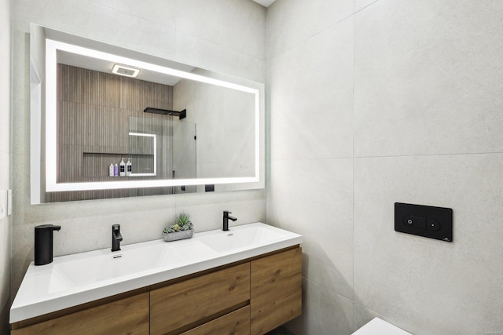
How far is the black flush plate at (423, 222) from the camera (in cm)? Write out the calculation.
Endpoints: (394, 218), (453, 225)
Real size ≈ 28.5 cm
Apparent size = √((453 - 394)² + (225 - 218)²) = 59 px
Focal length ≈ 250 px
Distance = focal length · real size / apparent size = 250 · 28.5 / 59 = 120.8 cm
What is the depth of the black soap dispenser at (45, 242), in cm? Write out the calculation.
Endpoints: (47, 224), (46, 264)
Real size ≈ 19.0 cm
Apparent size = √((47 - 46)² + (264 - 224)²) = 40 px
Distance = focal length · real size / apparent size = 250 · 19.0 / 40 = 118.8 cm
